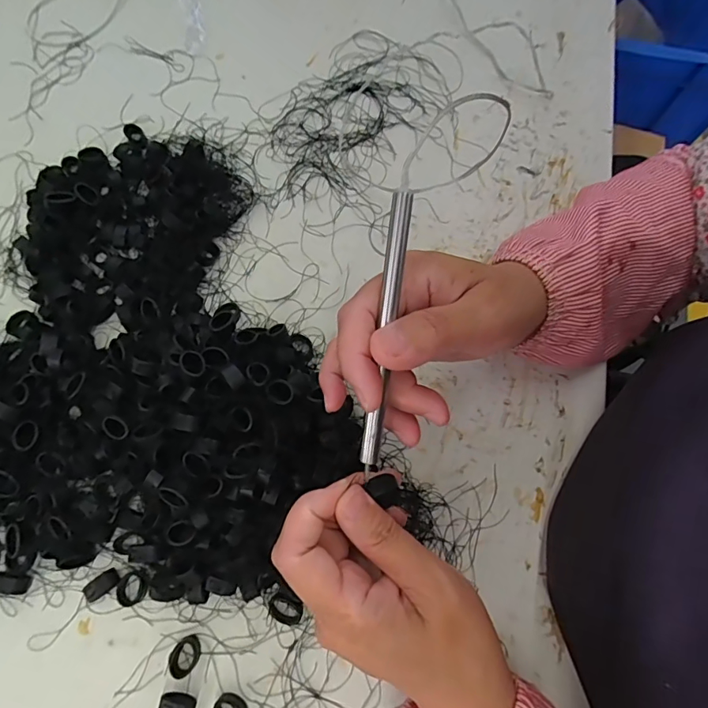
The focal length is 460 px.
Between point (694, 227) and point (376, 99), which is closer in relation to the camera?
point (694, 227)

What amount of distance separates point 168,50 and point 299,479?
0.410 m

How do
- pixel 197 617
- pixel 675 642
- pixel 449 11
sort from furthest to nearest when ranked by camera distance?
pixel 449 11
pixel 197 617
pixel 675 642

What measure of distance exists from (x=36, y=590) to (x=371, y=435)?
0.241 m

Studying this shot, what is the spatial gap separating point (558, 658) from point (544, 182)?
1.157 feet

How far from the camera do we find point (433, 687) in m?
0.194

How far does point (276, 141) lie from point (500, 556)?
0.369 m

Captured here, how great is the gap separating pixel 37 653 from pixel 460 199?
1.409ft

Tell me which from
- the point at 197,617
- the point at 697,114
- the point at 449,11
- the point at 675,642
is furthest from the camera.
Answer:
the point at 697,114

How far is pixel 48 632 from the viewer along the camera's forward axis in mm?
277

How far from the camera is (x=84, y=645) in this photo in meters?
0.277

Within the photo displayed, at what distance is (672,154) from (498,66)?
194mm

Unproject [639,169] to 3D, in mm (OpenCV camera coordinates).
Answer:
(207, -133, 331)

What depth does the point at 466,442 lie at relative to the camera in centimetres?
31.9

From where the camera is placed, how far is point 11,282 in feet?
1.139

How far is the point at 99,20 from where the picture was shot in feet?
1.400

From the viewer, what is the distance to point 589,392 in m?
0.329

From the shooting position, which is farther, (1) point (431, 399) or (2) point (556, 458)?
(2) point (556, 458)

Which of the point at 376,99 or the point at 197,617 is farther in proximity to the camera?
the point at 376,99

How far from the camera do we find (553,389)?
0.333 meters

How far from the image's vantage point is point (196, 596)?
0.278m

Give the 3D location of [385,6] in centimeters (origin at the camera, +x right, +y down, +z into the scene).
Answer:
(3.2, -35.5, 46.7)

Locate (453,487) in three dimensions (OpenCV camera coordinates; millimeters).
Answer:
(67, 90, 309)
